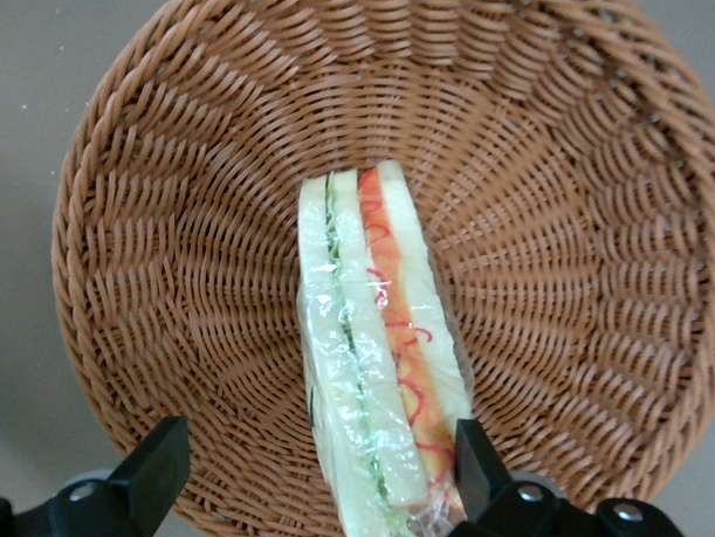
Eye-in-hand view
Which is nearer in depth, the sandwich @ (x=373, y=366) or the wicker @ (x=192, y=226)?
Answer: The sandwich, by the look of it.
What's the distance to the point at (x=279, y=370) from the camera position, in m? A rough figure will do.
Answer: Roughly 0.25 metres from the viewpoint.
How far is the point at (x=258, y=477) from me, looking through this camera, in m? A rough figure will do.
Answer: Depth: 0.24 metres.
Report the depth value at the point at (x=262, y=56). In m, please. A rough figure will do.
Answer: 0.21 metres.
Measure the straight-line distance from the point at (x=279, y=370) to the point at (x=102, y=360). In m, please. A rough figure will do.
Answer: Just about 0.09 metres.
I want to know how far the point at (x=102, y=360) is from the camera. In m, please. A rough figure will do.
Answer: 0.22 metres from the camera.
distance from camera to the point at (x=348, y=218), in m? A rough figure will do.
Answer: Somewhere near 0.18 metres.
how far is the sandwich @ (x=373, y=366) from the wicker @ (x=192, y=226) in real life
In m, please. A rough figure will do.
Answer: It's about 0.14 metres.
